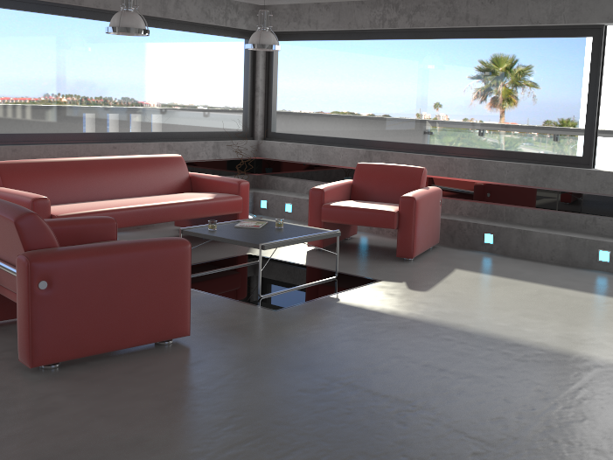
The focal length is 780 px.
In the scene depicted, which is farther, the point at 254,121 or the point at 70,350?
the point at 254,121

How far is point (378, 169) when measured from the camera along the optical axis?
858 cm

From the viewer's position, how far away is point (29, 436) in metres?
3.63

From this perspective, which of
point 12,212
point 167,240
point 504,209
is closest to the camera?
point 12,212

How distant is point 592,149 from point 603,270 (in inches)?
52.4

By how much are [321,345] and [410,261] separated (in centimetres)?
289

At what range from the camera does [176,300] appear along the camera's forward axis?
16.1 feet

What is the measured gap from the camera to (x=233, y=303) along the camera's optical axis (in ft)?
19.6

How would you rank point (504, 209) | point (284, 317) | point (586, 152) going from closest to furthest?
point (284, 317) → point (586, 152) → point (504, 209)

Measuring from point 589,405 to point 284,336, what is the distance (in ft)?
6.58

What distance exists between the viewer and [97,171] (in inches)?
312

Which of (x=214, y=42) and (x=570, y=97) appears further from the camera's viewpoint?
(x=214, y=42)

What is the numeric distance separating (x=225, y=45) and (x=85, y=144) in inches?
102

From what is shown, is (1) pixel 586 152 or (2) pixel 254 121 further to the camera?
(2) pixel 254 121

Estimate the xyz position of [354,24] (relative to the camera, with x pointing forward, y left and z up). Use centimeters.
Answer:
(963, -60, 258)

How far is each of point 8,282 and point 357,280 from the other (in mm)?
3006

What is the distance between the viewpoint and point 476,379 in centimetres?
447

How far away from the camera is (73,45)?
28.3 feet

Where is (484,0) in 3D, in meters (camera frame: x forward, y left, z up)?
(8.48, -1.99, 2.56)

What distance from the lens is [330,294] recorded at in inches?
250

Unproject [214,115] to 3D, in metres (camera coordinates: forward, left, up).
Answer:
(10.39, 1.22, 1.52)

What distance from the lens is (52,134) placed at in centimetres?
854

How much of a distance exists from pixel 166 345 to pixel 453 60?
5535 mm
